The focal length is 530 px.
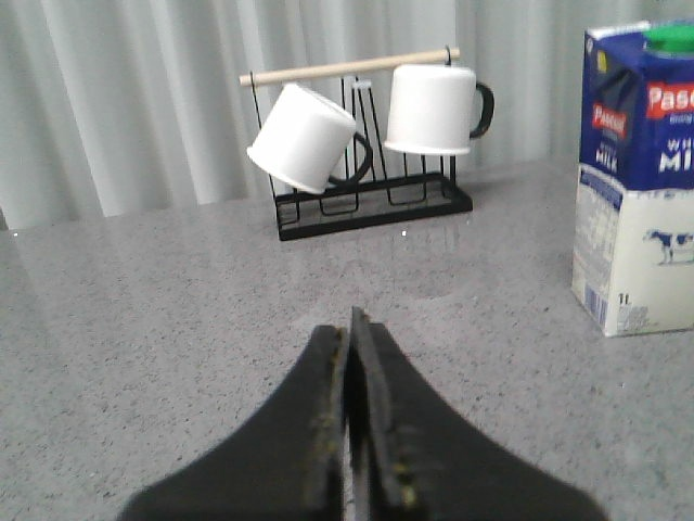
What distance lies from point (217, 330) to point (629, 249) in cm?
31.7

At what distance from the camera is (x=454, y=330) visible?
0.407 meters

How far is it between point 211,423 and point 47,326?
242 mm

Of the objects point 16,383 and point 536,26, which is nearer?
point 16,383

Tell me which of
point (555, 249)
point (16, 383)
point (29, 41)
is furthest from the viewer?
point (29, 41)

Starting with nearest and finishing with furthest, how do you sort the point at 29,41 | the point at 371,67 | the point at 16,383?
the point at 16,383
the point at 371,67
the point at 29,41

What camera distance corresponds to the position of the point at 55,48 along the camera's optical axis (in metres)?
0.671

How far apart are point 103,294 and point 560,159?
62.5 cm

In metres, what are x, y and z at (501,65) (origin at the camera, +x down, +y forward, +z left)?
(-0.240, 0.751, -0.216)

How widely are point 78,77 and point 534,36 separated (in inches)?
23.86

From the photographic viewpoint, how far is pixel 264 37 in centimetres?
69.1

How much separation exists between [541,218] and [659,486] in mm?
356

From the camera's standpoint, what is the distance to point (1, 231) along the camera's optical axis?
0.761m

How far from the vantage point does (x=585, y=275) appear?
404mm

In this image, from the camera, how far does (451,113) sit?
0.544 m

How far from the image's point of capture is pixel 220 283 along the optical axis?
1.733 feet

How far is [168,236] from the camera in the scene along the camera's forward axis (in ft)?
2.200

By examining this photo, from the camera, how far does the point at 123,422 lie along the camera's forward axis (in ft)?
1.162

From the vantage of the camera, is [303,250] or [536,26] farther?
[536,26]

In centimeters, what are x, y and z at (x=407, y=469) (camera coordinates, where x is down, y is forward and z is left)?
(2.8, 6.4, -0.7)

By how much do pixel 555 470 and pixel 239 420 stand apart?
0.189 m

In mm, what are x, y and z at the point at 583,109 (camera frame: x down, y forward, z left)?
(-89, 377, -166)

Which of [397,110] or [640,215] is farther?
[397,110]
